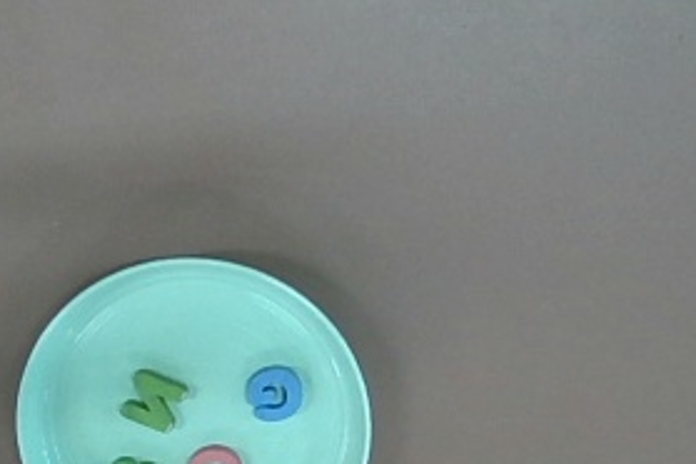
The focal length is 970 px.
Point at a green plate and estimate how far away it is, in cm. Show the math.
Position in the image: (195, 402)
Endpoints: (18, 425), (370, 425)
Span in pixels = 370 - 18 = 352 px
Real span ≈ 19.7 cm
Distance from the camera = focal length · real span / span in pixels = 970 · 19.7 / 352 = 54.3 cm
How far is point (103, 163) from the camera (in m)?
0.530
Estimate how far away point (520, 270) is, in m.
0.540
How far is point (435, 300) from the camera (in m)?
0.545
